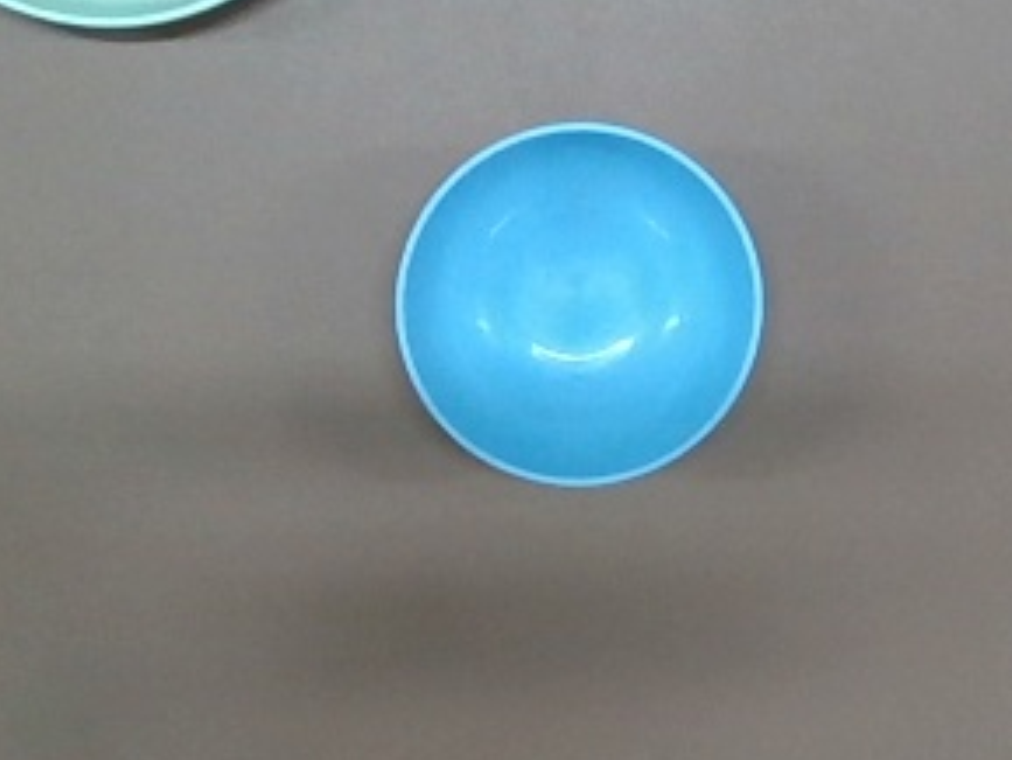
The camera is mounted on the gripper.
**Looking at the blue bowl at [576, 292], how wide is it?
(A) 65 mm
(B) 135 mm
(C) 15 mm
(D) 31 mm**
(B)

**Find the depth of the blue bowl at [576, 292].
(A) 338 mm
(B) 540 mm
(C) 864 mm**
(B)

